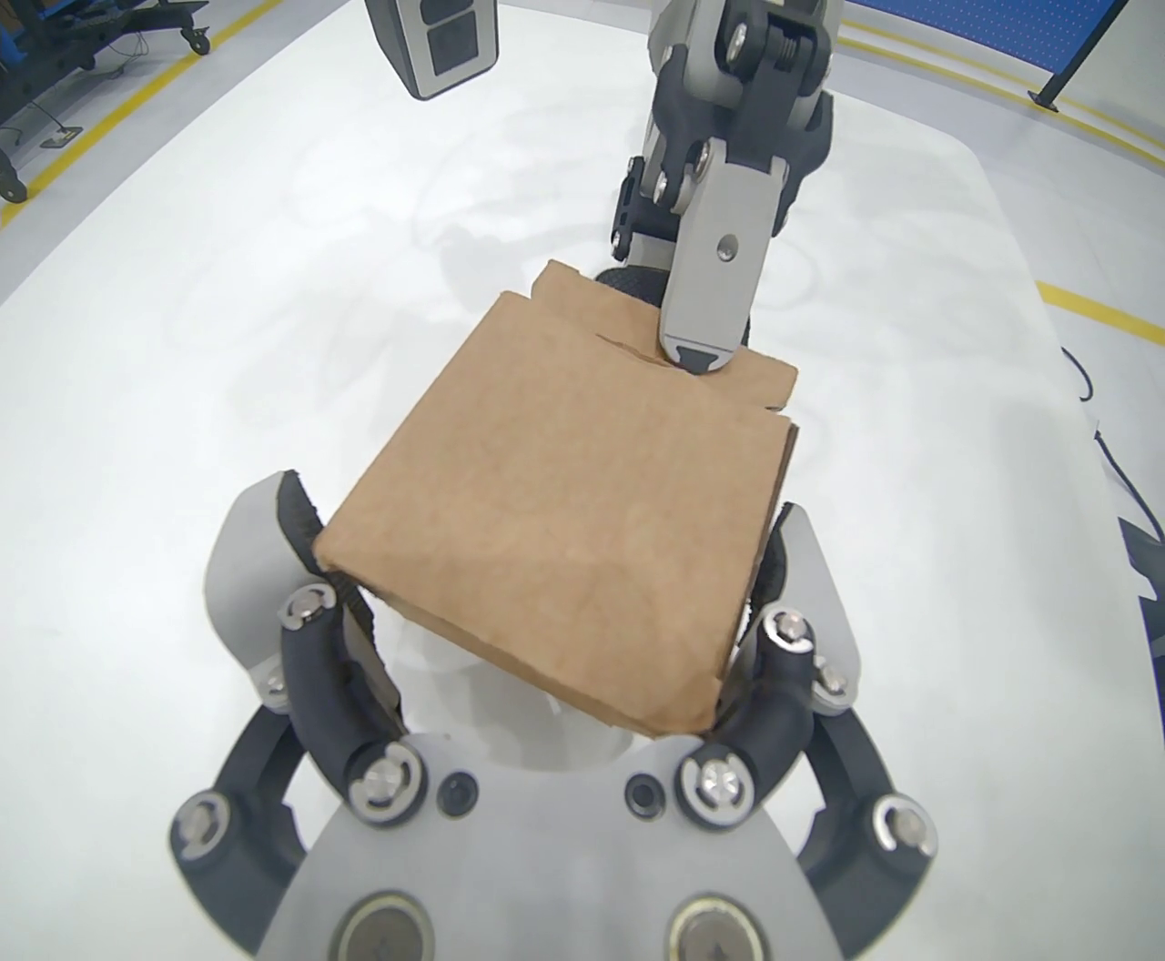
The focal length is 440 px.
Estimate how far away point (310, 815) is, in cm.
12.4
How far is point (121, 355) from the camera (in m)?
0.18
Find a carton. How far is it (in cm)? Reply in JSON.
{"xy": [554, 509], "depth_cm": 8.8}
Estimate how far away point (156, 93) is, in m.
1.39
